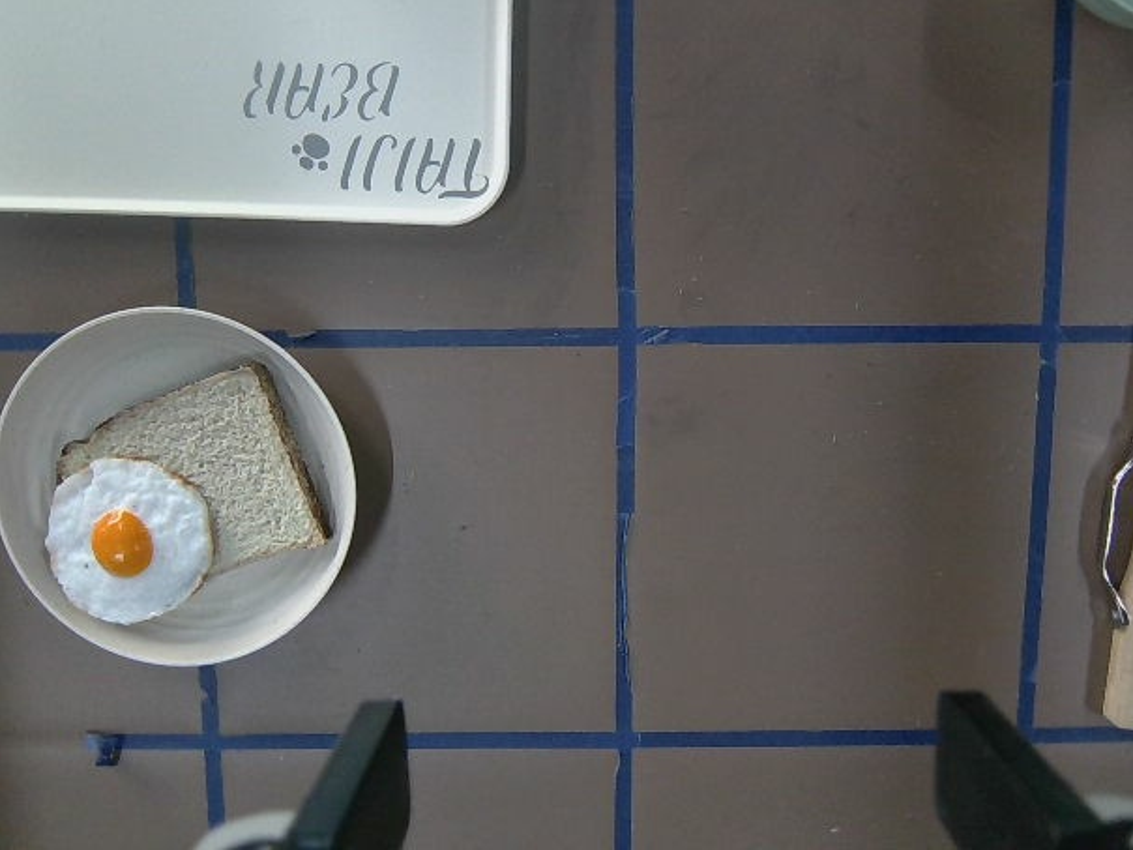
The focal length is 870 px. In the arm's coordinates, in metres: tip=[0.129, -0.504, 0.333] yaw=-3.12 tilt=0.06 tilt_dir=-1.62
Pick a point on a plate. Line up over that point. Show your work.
Plate: pixel (281, 607)
Where the gripper would land: (622, 468)
Error right in the picture: about -0.196 m
Error up in the picture: about -0.073 m
Picture right, in the arm's axes = (cos(yaw), sin(yaw)) = (cos(-3.12), sin(-3.12)) = (-1.000, -0.022)
Picture up, in the arm's axes = (-sin(yaw), cos(yaw)) = (0.022, -1.000)
Move = error right * picture right + error up * picture up = -0.196 * (-1.000, -0.022) + (-0.073) * (0.022, -1.000) = (0.194, 0.077) m
New position = tip + move = (0.129, -0.504) + (0.194, 0.077) = (0.323, -0.427) m
Length of the move = sqrt(0.194^2 + 0.077^2) = 0.209 m
Lined up already (within 0.02 m)? 0.209 >= 0.02, so no
